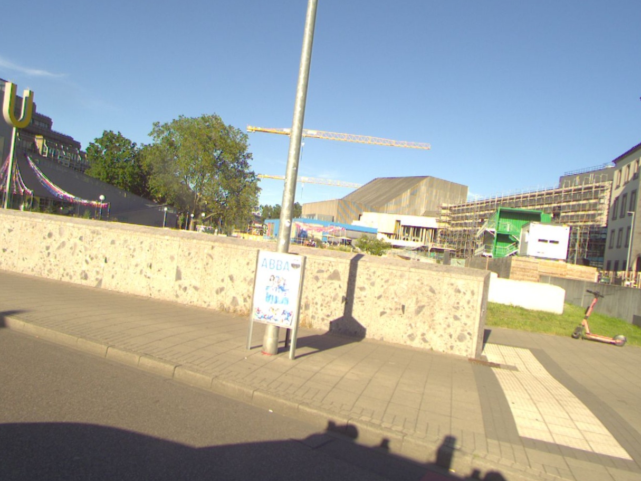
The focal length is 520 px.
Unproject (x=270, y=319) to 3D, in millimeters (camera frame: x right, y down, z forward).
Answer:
(-646, 958, 6561)

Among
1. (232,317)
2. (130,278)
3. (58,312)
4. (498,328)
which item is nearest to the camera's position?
(58,312)

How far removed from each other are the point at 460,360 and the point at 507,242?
5900 cm

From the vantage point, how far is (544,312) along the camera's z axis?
19.8 meters

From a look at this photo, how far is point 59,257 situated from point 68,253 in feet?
0.75

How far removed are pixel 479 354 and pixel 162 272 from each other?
249 inches

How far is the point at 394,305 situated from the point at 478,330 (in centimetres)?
147

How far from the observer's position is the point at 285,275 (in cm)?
656

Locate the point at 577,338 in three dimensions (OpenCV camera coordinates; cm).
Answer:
(644, 237, 1346)

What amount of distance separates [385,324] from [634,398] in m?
3.85

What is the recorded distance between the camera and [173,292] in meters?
10.5

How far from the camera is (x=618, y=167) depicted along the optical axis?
75021 mm

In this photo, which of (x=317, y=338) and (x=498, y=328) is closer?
(x=317, y=338)

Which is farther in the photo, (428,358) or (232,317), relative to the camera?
(232,317)

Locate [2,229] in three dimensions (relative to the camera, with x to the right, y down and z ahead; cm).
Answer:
(-734, -24, 1163)

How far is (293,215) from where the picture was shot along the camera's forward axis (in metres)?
6.67

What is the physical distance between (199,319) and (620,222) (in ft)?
245

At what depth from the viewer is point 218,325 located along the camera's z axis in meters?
8.46

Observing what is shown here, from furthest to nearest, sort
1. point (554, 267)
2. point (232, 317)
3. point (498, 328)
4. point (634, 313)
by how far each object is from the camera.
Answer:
point (554, 267) → point (634, 313) → point (498, 328) → point (232, 317)

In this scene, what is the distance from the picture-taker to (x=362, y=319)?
31.4ft

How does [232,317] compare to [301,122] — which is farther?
[232,317]

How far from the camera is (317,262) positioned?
979 centimetres

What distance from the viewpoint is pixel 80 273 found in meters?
11.1
